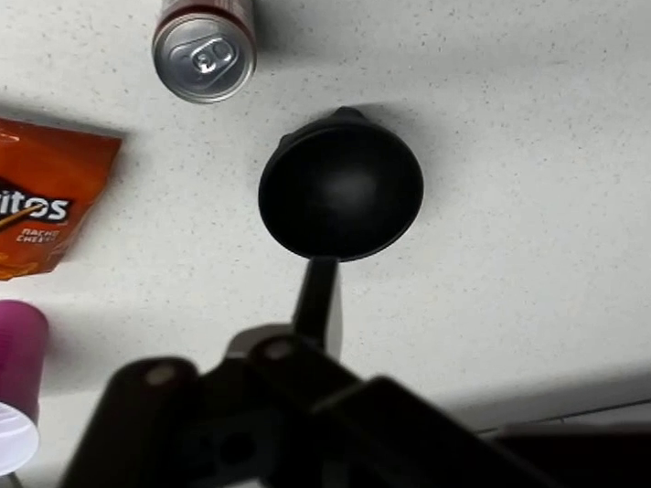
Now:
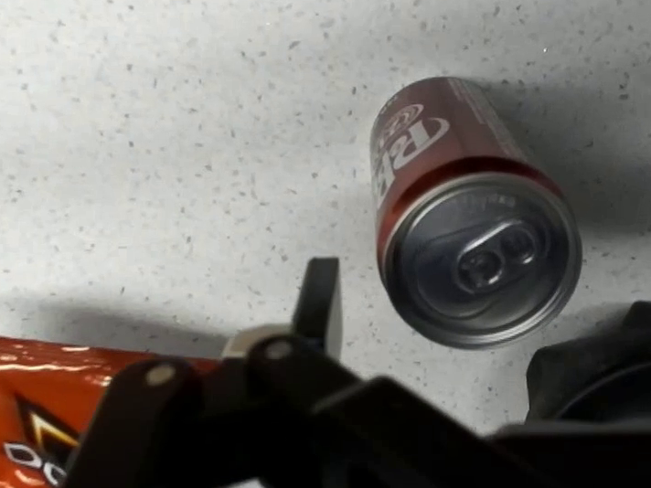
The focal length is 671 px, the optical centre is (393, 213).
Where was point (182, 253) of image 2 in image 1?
[46, 64]
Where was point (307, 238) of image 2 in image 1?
[129, 58]
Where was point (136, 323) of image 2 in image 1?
[17, 110]
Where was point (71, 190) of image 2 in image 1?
out of view
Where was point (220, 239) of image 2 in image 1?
[71, 56]
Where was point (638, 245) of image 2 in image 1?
[338, 71]
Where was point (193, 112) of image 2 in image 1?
out of view
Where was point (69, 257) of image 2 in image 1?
out of view
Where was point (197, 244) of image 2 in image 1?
[56, 58]
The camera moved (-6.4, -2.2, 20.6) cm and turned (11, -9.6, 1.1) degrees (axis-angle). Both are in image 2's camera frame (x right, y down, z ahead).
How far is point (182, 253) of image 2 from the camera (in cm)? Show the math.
Same point in image 1: (46, 64)
Lens distortion: small
Without the rotation = (46, 64) rotated by (-11, 9.6, -1.1) degrees = (183, 206)
Disparity in y = 206 - 253 = -47 px
Pixels from centre = 206 - 213 = -7 px
Depth = (focal length * move down - pixels from centre * move ahead) / disparity = (671 * (-2.2) - (-7) * 20.6) / (-47) = (-1476.2 - (-144.2)) / (-47) = -1332 / (-47) = 28.3 cm
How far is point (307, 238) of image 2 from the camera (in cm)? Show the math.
Same point in image 1: (129, 58)
Lens distortion: small
Without the rotation = (129, 58) rotated by (-11, 9.6, -1.1) degrees = (255, 198)
Disparity in x = 255 - 307 = -52 px
Pixels from centre = 255 - 393 = -138 px
Depth = (focal length * move right - pixels from centre * move ahead) / disparity = (671 * (-6.4) - (-138) * 20.6) / (-52) = (-4294.4 - (-2842.8)) / (-52) = -1451.6 / (-52) = 27.9 cm
